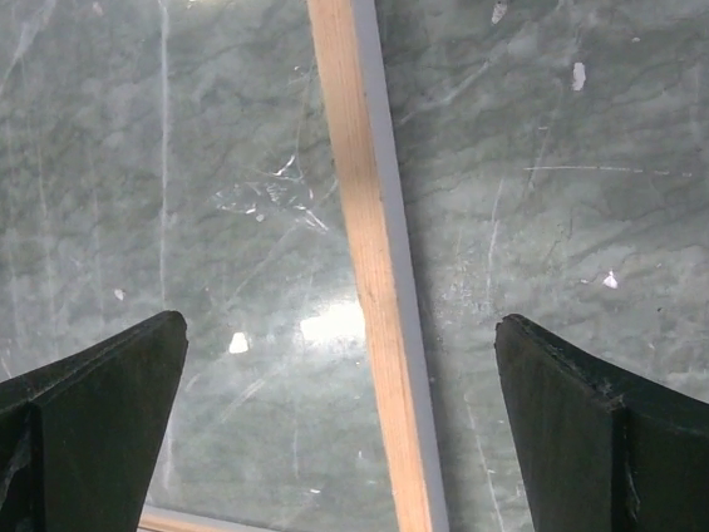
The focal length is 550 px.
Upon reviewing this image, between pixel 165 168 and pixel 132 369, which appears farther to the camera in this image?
pixel 165 168

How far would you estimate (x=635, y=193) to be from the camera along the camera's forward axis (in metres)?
0.17

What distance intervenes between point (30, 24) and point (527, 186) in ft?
0.73

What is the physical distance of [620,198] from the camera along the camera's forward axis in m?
0.17

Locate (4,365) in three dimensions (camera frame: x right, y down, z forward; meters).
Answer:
(-0.215, 0.061, 0.335)

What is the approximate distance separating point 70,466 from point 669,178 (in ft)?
0.56

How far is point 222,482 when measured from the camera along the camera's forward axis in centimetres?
29.4

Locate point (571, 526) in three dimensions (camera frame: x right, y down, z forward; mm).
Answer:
(39, 47, 98)

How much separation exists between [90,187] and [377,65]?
6.06 inches

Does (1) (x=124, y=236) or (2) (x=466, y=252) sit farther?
(1) (x=124, y=236)

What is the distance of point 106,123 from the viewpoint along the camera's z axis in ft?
0.79

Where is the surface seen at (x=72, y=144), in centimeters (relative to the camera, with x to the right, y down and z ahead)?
(-13.1, -5.6, 25.1)

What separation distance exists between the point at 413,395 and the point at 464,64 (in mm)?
122

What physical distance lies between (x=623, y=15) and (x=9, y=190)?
0.935ft

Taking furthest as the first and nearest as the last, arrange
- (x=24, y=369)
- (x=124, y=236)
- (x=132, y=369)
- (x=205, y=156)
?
(x=24, y=369) > (x=124, y=236) > (x=205, y=156) > (x=132, y=369)

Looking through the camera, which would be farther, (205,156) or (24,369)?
(24,369)

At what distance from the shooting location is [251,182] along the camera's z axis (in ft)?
0.73

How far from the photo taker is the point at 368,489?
25.6cm

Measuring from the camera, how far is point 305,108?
0.20 meters

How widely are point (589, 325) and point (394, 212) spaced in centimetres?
7.9

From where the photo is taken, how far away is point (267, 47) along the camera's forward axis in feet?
0.65

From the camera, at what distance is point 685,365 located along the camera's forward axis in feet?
0.59

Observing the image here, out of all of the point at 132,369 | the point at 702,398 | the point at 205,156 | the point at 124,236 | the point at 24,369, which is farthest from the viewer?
the point at 24,369
